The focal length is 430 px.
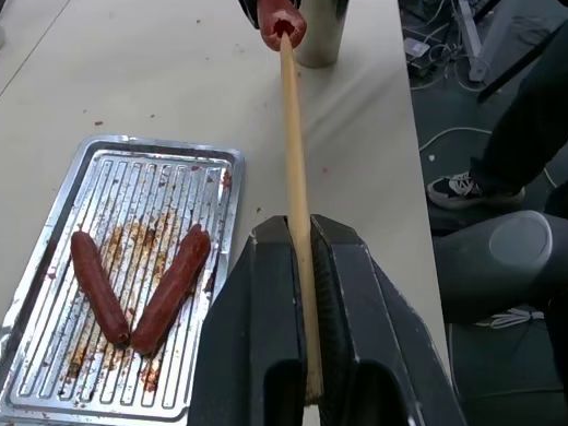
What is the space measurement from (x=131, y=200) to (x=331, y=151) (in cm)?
16.4

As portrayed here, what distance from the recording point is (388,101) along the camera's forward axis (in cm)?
39.8

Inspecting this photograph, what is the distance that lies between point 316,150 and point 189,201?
11.2 centimetres

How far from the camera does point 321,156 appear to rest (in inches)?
13.94

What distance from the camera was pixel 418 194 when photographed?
33.2cm

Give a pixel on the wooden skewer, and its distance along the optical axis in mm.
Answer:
(294, 180), 101 mm

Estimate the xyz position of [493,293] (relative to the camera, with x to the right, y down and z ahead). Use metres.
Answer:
(0.210, 0.081, 0.444)

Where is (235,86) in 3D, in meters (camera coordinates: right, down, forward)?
(-0.048, -0.121, 0.410)

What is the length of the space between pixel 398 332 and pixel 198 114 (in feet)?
1.16

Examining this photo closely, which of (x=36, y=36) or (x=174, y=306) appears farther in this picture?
(x=36, y=36)

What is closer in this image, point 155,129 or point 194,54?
point 155,129

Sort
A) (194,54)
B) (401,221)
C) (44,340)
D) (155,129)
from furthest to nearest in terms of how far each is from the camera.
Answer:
1. (194,54)
2. (155,129)
3. (401,221)
4. (44,340)

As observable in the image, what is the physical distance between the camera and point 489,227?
0.46m

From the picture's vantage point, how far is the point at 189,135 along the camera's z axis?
14.48 inches

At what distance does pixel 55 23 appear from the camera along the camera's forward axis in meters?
0.48

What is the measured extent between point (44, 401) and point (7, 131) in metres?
0.26

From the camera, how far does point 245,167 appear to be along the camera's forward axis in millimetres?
344

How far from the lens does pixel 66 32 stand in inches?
18.65
